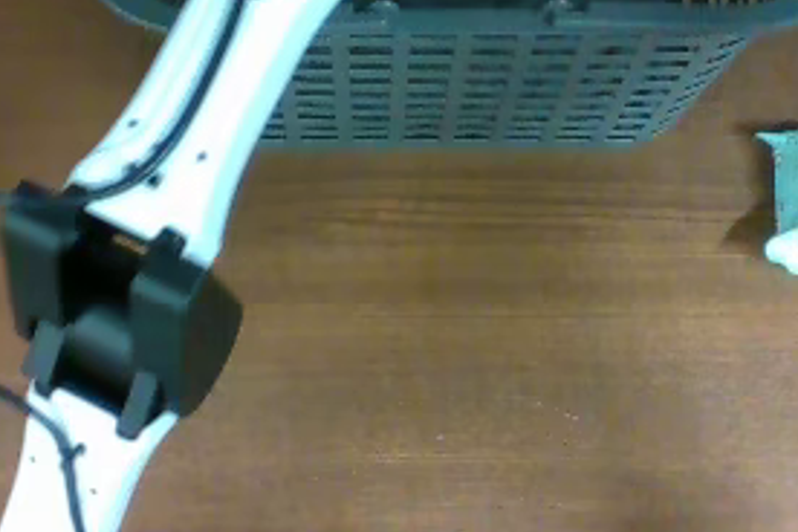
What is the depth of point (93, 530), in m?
0.634
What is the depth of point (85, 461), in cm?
61.3
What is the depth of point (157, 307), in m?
0.530
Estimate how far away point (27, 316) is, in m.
0.590
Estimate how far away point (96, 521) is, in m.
0.631
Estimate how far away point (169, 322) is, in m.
0.531
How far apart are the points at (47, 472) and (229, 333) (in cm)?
10.9
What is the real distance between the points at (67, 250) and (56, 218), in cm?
6.7
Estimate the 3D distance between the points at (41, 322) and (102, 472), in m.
0.080
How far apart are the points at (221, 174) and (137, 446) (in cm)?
14.4
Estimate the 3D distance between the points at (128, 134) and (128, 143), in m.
0.004
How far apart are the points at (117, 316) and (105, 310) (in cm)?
0.6
